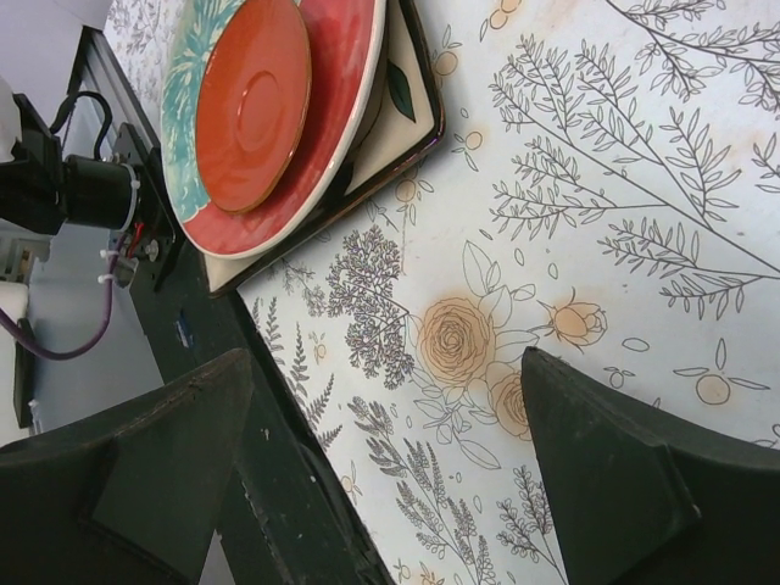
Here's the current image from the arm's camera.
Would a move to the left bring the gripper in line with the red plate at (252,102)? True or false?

true

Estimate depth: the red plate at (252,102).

277 millimeters

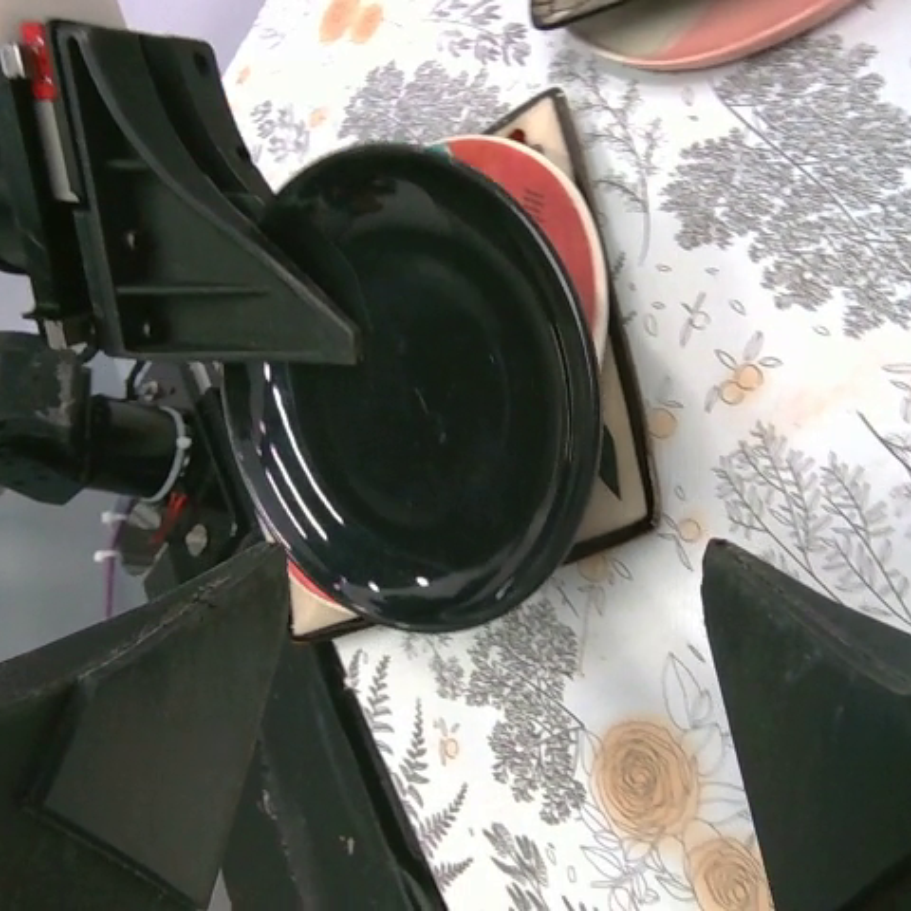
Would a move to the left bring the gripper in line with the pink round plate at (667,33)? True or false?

false

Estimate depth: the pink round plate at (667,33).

307 millimeters

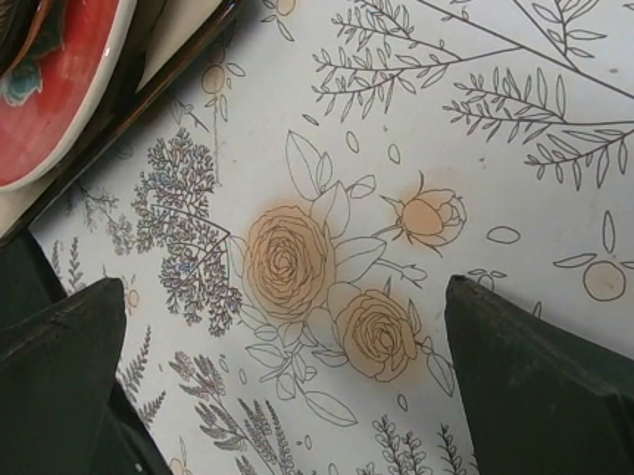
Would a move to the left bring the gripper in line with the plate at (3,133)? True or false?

true

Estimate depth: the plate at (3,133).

280 millimeters

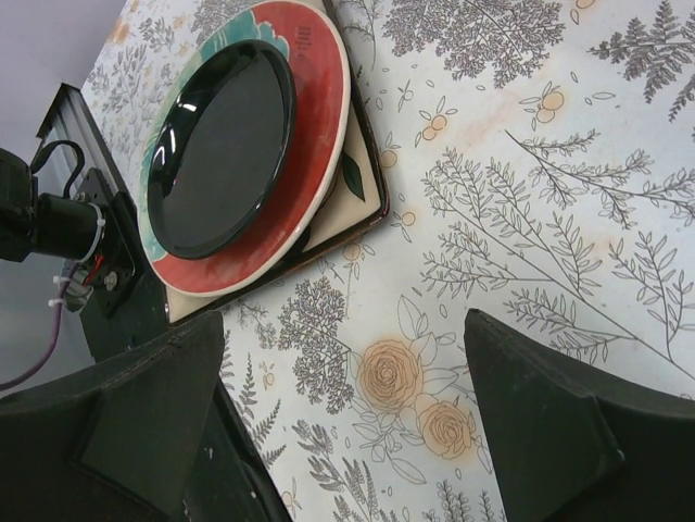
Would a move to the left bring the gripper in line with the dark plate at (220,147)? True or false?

true

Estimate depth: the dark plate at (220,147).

294 millimeters

